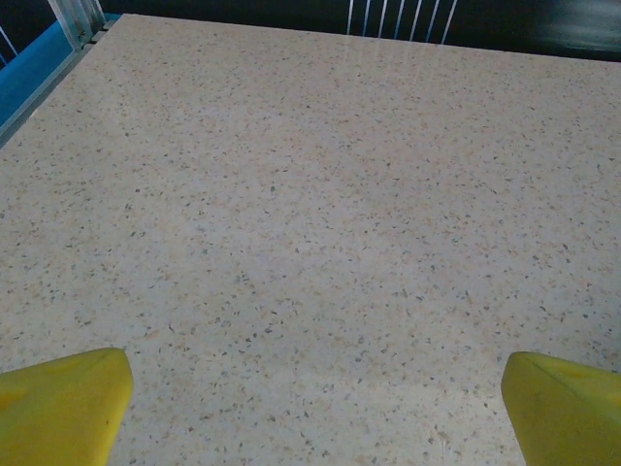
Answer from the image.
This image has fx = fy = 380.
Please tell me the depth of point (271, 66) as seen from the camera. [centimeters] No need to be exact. 38 centimeters
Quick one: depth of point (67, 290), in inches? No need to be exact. 9 inches
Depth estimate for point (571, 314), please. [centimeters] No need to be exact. 23 centimeters
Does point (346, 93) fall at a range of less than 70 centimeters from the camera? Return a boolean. true
